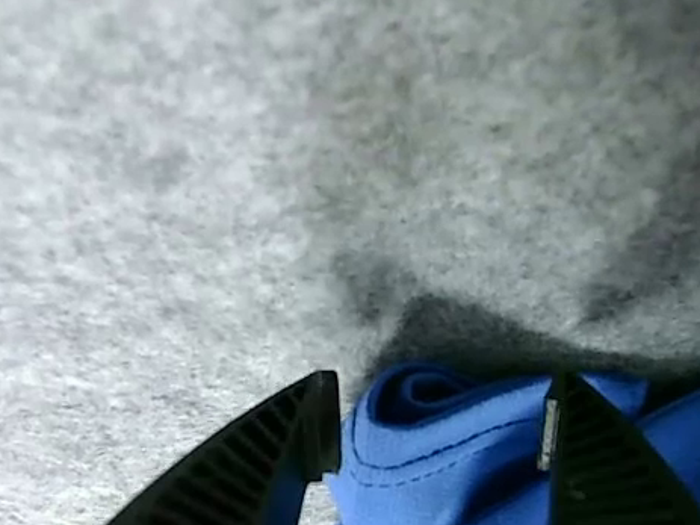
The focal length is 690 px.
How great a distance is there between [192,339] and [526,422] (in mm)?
69

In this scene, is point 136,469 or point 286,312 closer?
point 286,312

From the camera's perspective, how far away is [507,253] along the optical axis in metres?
0.121

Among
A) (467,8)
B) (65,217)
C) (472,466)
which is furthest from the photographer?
(472,466)

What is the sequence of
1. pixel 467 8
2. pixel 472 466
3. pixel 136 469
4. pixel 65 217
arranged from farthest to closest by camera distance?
pixel 136 469
pixel 472 466
pixel 65 217
pixel 467 8

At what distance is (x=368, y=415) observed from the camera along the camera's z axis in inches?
5.34

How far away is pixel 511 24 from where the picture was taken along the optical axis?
0.292 ft

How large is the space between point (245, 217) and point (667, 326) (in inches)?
3.48

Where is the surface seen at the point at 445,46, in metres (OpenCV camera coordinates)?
(0.013, -0.028, 0.091)

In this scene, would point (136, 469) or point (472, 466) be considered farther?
point (136, 469)

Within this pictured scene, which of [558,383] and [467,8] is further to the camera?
[558,383]

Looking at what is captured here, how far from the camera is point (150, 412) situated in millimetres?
159

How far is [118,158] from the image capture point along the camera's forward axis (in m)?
0.104

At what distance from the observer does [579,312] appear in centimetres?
13.5

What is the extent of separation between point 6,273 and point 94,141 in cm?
3.6

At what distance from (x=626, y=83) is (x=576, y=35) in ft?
0.038

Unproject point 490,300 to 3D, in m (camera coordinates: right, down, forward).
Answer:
(0.027, 0.007, 0.131)

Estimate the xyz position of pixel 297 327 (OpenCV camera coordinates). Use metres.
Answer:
(-0.011, 0.013, 0.137)

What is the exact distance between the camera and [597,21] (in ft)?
0.292

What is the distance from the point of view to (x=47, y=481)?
184 mm

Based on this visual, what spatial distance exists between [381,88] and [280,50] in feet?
0.048

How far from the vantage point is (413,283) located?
12.7 cm

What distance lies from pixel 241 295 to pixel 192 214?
2.2 cm
